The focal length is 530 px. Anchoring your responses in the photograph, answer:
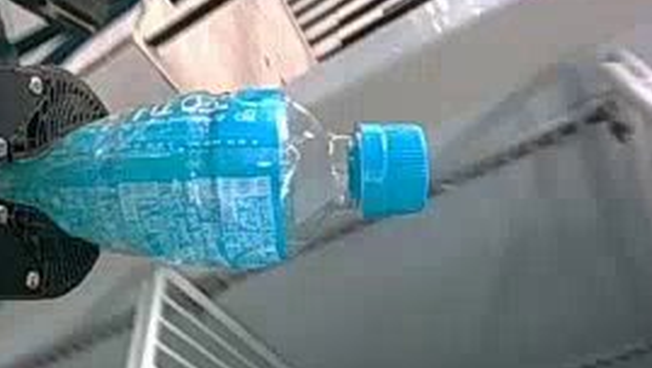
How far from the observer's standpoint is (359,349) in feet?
1.452

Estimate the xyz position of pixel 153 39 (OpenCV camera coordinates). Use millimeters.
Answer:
(-364, -305, 1072)

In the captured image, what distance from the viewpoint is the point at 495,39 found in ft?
0.908

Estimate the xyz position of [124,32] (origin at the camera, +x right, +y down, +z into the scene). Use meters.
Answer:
(-0.414, -0.312, 1.035)

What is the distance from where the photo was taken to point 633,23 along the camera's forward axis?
27.8cm

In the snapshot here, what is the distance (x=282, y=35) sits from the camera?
2548 millimetres

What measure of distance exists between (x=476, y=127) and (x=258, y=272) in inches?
6.73

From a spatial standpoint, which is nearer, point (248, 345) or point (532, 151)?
point (532, 151)

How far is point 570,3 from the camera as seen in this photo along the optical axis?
268 mm

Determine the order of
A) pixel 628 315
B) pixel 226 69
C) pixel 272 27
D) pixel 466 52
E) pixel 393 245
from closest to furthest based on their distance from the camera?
pixel 466 52 → pixel 393 245 → pixel 628 315 → pixel 226 69 → pixel 272 27

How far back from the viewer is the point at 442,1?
28.3cm

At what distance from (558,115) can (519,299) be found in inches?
6.66

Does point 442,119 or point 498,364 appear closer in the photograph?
point 442,119

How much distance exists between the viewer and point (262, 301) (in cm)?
38.6

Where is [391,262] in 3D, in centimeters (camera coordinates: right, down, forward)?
(4.4, 5.5, 37.6)

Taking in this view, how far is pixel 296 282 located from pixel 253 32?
1.745m

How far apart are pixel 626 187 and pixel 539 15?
0.144m

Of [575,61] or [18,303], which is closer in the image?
[575,61]

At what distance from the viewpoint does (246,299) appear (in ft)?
1.252

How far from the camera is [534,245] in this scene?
14.99 inches

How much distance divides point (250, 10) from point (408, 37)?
1969mm

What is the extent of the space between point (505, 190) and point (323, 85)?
0.135m

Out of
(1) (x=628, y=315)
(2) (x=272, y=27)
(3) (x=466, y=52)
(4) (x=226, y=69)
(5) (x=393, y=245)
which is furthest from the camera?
(2) (x=272, y=27)
